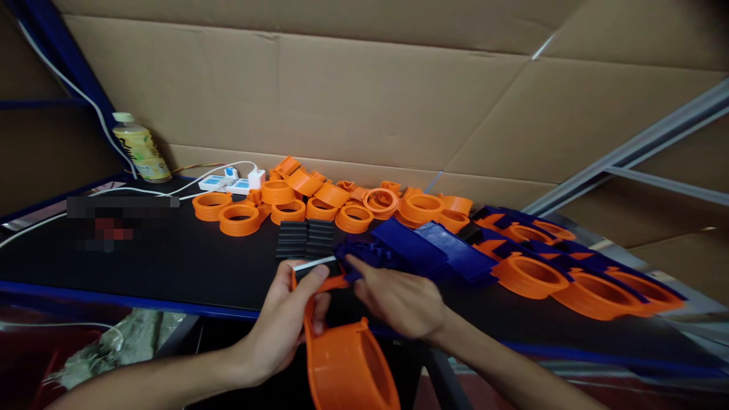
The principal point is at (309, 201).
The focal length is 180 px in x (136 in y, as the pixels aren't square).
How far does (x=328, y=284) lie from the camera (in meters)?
0.220

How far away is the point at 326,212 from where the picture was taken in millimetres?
408

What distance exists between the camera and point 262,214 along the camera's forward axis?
0.419 meters

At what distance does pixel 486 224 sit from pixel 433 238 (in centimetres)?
27.8

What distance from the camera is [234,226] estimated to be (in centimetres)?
35.6

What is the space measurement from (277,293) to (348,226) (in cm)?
24.4

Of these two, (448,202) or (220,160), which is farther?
(220,160)

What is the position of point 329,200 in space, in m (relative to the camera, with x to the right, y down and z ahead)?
(0.045, -0.002, 0.405)

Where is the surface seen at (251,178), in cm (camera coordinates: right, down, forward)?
(-13.8, -7.1, 44.2)

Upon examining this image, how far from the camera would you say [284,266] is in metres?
0.240

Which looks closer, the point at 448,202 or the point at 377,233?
the point at 377,233

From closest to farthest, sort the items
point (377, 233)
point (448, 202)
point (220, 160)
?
1. point (377, 233)
2. point (448, 202)
3. point (220, 160)

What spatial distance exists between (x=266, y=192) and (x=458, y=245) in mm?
392

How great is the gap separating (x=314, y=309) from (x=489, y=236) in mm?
402

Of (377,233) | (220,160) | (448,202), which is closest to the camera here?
(377,233)

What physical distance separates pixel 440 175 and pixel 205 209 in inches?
23.02

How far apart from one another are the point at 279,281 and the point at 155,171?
0.486 metres

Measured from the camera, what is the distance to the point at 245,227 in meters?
0.358

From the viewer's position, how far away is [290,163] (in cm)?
45.9

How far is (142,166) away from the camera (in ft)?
1.441

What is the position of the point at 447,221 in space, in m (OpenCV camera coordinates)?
(0.337, 0.067, 0.442)

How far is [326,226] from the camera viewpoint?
0.386 m
